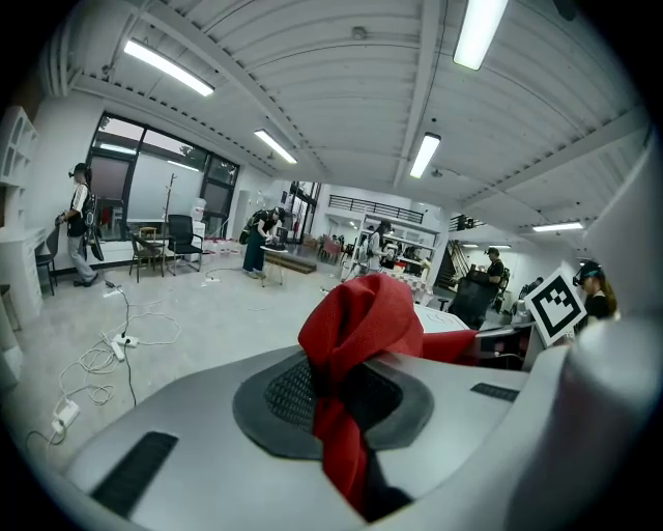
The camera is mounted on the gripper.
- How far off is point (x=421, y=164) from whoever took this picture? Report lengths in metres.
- 1.8 m.
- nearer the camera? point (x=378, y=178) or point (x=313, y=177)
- Point (x=378, y=178).
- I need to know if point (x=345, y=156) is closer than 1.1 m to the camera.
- No.
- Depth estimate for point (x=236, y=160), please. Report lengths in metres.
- 3.2 m.
